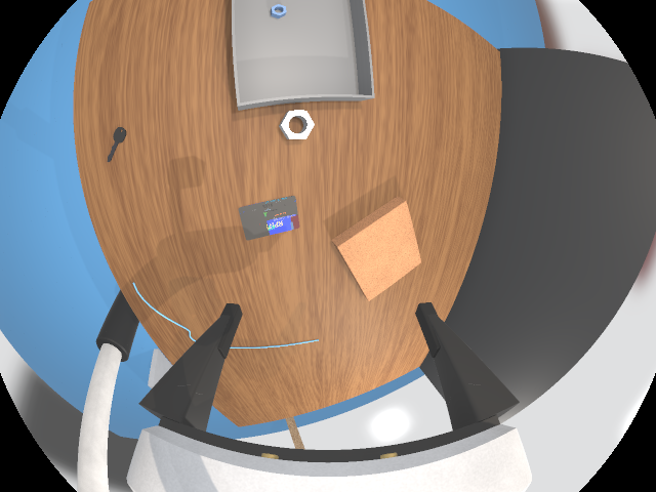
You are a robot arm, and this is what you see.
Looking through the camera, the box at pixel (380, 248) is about three hundred eighty-seven millimetres away.
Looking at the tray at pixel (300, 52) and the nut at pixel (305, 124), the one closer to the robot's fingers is the nut.
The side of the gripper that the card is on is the left.
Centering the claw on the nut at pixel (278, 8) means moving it sixty-seven millimetres to the left and two hundred ninety-five millimetres up.
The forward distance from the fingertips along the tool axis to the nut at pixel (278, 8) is two hundred four millimetres.
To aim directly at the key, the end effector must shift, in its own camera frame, up.
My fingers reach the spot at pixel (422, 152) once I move one hundred seventy-six millimetres to the right, seventy-six millimetres up and three hundred six millimetres forward.
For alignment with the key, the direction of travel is left.
